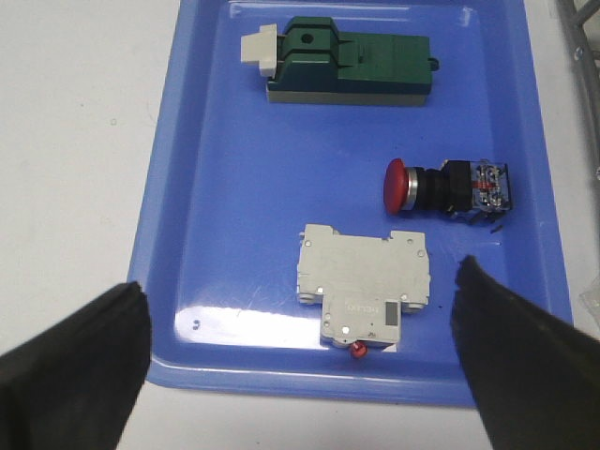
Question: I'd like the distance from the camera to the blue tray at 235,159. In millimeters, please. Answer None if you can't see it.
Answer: 338

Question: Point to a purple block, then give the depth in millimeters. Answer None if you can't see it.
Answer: None

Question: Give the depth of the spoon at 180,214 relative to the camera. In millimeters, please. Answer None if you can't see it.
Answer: None

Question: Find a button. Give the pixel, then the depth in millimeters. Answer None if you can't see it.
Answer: 449,186, 297 mm

